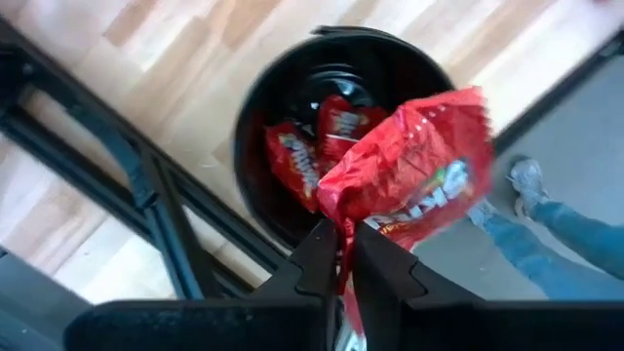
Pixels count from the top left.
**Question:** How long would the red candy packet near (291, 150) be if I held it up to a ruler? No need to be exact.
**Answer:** 7 centimetres

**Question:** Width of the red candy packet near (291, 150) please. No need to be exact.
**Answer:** 4 centimetres

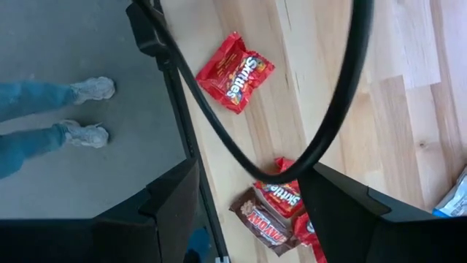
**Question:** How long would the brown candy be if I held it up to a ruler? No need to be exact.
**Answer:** 10 centimetres

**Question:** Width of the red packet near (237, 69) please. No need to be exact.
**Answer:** 7 centimetres

